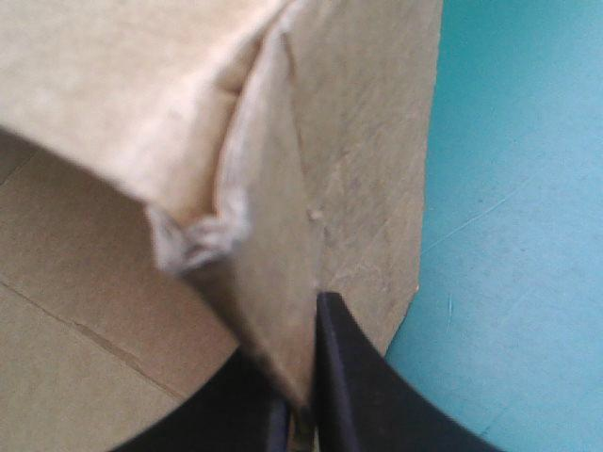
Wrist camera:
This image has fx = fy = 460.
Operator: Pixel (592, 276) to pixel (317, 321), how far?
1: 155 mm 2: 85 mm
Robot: 1: 155 mm
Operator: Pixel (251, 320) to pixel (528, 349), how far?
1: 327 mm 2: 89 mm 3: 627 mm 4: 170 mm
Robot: 4: 170 mm
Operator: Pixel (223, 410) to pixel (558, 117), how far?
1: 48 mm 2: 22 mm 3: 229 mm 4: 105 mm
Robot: 3: 229 mm
